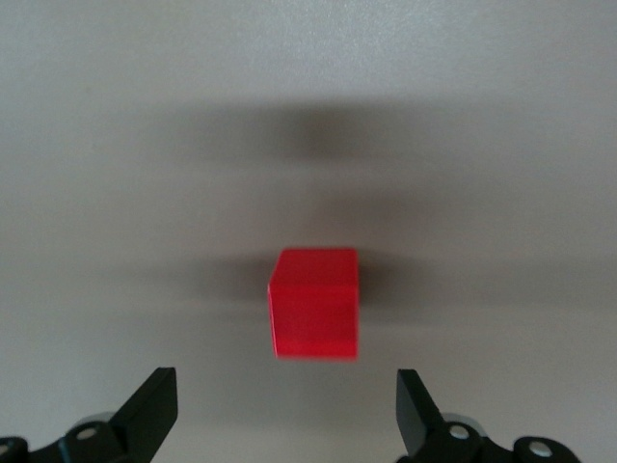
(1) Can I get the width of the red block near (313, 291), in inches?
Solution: 1.8
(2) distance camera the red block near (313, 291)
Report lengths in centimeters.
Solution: 18.9
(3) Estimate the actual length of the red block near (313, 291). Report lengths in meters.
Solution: 0.064
